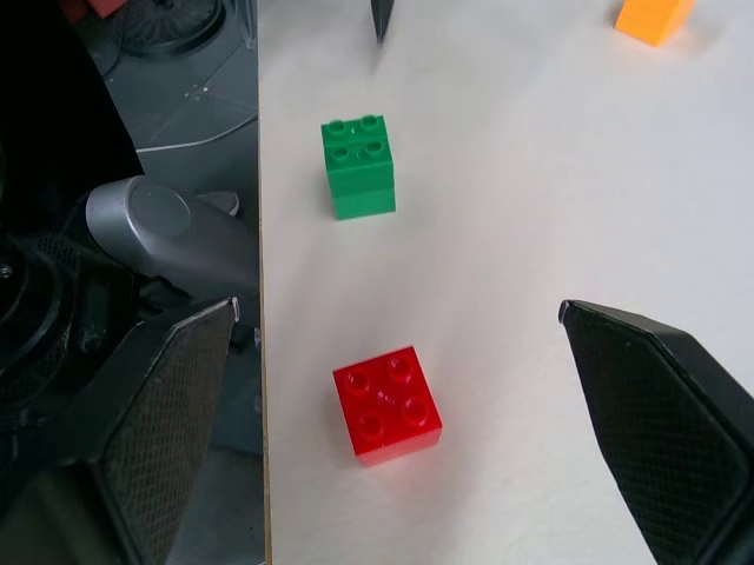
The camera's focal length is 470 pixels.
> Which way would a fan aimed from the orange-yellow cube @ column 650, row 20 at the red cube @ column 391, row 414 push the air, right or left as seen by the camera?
left
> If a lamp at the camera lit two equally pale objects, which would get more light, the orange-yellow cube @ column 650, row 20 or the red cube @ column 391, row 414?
the red cube
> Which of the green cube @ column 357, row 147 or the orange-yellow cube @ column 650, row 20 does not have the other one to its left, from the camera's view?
the green cube
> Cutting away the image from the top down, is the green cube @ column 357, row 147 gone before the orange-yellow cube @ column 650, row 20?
no
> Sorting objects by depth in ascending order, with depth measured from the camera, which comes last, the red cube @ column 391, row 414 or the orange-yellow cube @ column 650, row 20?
the orange-yellow cube
